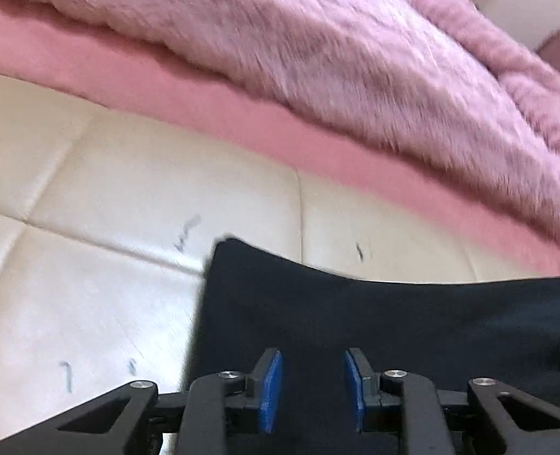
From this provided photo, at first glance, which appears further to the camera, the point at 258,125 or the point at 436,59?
the point at 436,59

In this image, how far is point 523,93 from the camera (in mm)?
1015

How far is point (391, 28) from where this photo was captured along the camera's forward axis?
29.94 inches

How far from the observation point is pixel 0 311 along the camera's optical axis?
180 millimetres

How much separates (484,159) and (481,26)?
120.0 cm

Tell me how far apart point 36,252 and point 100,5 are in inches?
10.45

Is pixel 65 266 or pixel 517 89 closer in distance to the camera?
pixel 65 266

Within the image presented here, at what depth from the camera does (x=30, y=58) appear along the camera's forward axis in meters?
0.322

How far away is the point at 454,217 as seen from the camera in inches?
17.59

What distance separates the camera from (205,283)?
0.765ft

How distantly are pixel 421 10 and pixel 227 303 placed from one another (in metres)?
1.758

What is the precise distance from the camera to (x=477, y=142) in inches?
17.72

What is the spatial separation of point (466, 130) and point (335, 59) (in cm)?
18.6

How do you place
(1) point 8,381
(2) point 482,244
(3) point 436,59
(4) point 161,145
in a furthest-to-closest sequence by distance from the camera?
(3) point 436,59 > (2) point 482,244 > (4) point 161,145 > (1) point 8,381

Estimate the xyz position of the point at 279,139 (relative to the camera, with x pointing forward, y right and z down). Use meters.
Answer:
(0.395, -0.002, -0.088)

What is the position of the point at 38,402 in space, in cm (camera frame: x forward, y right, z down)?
(15.9, -12.2, 8.2)

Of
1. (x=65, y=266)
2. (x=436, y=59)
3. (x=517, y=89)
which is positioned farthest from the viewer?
(x=517, y=89)

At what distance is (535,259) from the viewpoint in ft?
1.614

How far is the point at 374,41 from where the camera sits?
42.7 cm

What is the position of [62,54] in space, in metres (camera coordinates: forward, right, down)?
(0.335, -0.220, -0.176)

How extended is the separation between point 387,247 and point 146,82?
0.279 m

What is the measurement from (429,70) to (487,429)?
18.98 inches

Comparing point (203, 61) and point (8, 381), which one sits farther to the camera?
point (203, 61)
